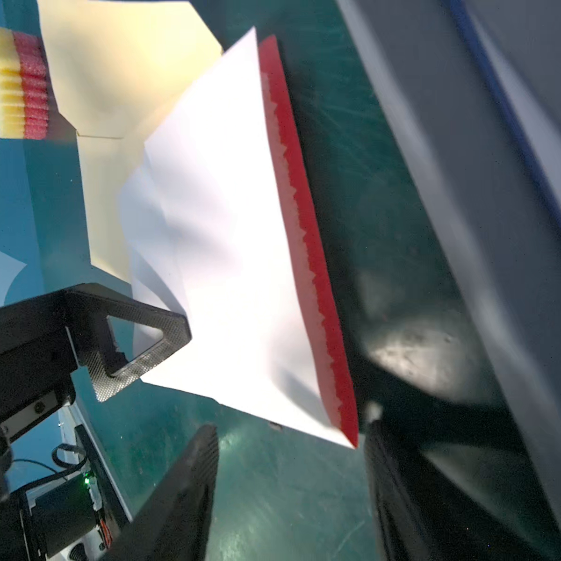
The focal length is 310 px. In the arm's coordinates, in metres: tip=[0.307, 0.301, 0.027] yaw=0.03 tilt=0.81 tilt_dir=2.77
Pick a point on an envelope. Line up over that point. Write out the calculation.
Envelope: at (128, 53)
Where the gripper would land: (311, 425)
Offset right in the picture: about -0.113 m
Offset up in the picture: about 0.133 m
Picture right, in the arm's axes = (cos(yaw), sin(yaw)) = (cos(0.03), sin(0.03)) = (1.000, 0.030)
Picture up, in the arm's axes = (-sin(yaw), cos(yaw)) = (-0.030, 1.000)
Move = offset right * picture right + offset up * picture up = -0.113 * (1.000, 0.030) + 0.133 * (-0.030, 1.000) = (-0.117, 0.130) m
Goal = tip + move = (0.307, 0.301) + (-0.117, 0.130) = (0.190, 0.431) m
Length of the move = sqrt((-0.117)^2 + 0.130^2) = 0.175 m
Already lined up (within 0.02 m)? 0.175 >= 0.02, so no
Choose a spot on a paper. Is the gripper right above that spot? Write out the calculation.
Paper: at (199, 197)
Where the gripper would land: (311, 425)
Offset right in the picture: about -0.060 m
Offset up in the picture: about 0.069 m
Picture right, in the arm's axes = (cos(yaw), sin(yaw)) = (cos(0.03), sin(0.03)) = (1.000, 0.030)
Picture up, in the arm's axes = (-sin(yaw), cos(yaw)) = (-0.030, 1.000)
Move = offset right * picture right + offset up * picture up = -0.060 * (1.000, 0.030) + 0.069 * (-0.030, 1.000) = (-0.062, 0.067) m
Goal = tip + move = (0.307, 0.301) + (-0.062, 0.067) = (0.245, 0.368) m
Length of the move = sqrt((-0.062)^2 + 0.067^2) = 0.091 m
Lined up (within 0.02 m)? 0.091 >= 0.02, so no
